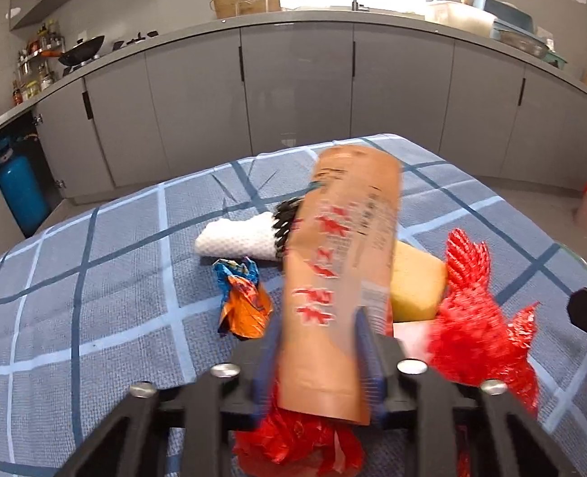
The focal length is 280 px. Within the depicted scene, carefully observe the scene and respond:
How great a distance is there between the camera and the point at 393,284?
16.8 centimetres

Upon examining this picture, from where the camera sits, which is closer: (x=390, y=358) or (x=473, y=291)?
(x=390, y=358)

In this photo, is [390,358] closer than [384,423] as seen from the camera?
No

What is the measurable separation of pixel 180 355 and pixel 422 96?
3.935 ft

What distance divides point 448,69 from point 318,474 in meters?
1.268

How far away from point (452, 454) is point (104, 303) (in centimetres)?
25.8

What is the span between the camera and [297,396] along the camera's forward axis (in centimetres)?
9.5

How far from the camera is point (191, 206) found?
0.964 feet

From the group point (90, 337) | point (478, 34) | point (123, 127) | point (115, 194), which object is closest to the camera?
point (90, 337)

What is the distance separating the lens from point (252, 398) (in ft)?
0.225

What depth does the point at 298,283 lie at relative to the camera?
126 millimetres

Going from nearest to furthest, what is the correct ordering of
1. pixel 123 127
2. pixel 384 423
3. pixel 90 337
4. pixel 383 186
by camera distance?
pixel 384 423 → pixel 383 186 → pixel 90 337 → pixel 123 127

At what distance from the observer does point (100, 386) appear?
14.4 cm

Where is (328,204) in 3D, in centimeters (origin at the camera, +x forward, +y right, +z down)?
(14.6, 1.8, -1.8)

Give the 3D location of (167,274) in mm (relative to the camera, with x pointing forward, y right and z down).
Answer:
(221, -108, 30)

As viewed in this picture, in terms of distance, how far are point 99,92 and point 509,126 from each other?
1957 millimetres

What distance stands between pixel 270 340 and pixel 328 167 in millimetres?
106

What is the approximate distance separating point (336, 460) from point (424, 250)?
0.192 m

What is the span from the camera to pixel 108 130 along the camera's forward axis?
1.082 meters

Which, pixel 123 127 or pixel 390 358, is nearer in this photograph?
pixel 390 358

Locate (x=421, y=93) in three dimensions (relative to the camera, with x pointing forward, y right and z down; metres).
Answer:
(0.948, 0.514, -0.604)

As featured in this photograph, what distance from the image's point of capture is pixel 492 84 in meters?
0.853

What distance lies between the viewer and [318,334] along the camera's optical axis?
11.0 cm
